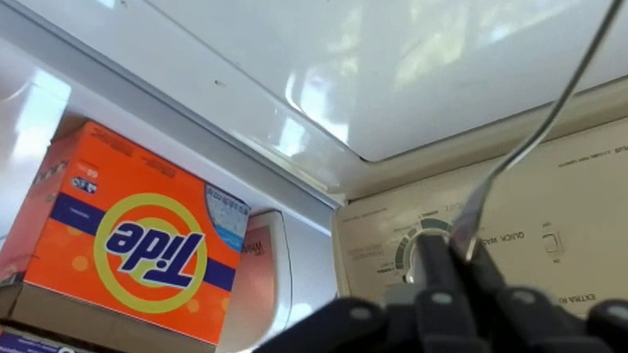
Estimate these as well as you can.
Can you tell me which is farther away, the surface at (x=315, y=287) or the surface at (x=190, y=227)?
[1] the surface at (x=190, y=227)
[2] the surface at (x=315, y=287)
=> 2
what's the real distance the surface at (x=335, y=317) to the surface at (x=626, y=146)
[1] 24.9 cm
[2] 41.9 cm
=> 2
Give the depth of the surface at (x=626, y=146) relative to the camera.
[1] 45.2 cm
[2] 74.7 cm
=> 1
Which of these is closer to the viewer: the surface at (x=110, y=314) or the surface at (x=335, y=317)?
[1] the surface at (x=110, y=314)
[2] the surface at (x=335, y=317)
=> 2
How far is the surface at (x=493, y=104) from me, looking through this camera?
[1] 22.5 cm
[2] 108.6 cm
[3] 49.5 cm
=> 3
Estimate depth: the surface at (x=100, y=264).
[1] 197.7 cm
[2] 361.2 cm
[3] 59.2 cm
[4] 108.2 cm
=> 3
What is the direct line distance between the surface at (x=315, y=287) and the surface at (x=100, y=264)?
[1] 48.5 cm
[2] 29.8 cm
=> 2
